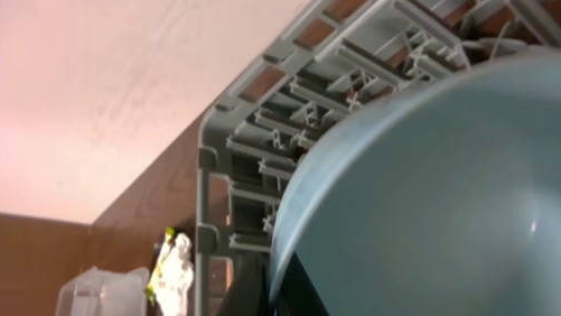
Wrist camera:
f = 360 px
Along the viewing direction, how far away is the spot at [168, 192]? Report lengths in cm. 73.5 cm.
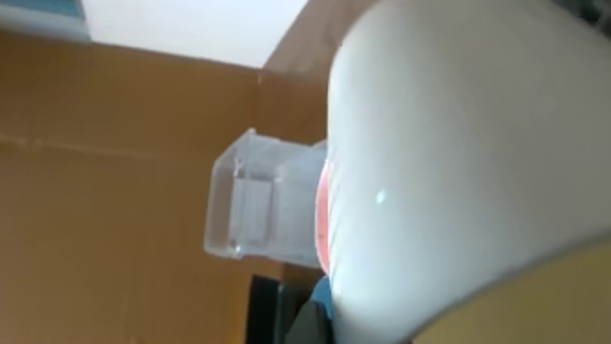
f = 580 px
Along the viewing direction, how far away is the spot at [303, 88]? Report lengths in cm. 83.2 cm.
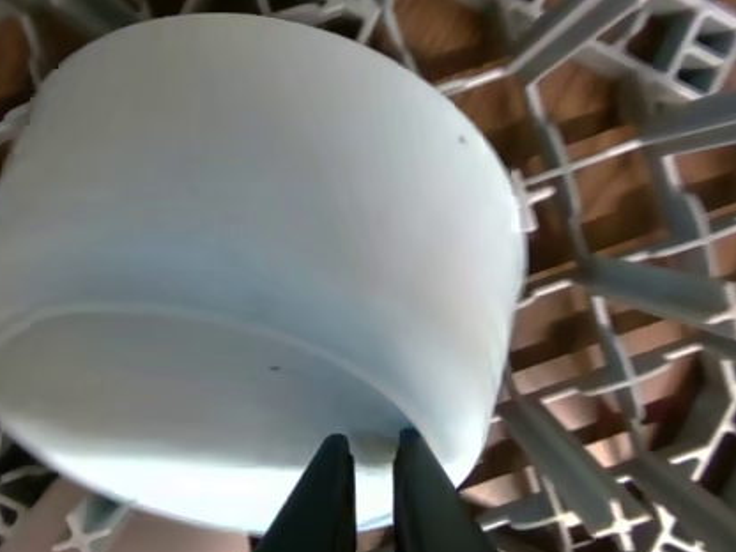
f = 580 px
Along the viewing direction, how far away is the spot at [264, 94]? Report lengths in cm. 9.7 cm.
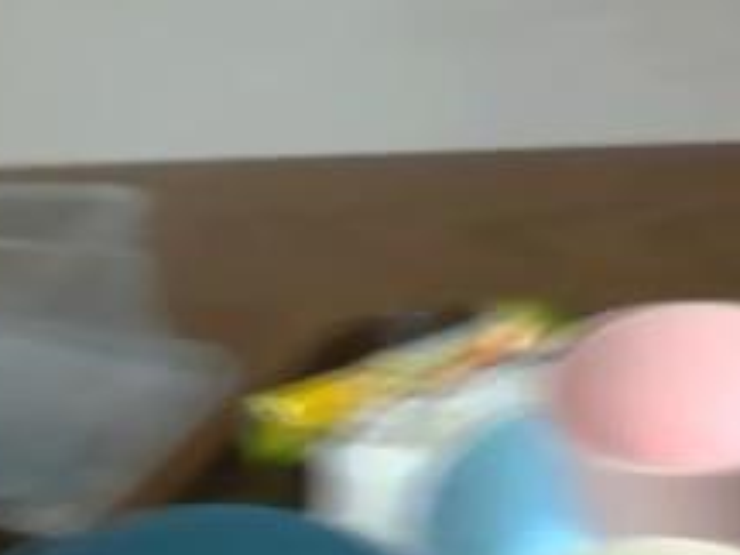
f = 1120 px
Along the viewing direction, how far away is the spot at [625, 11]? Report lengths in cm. 63.5 cm.
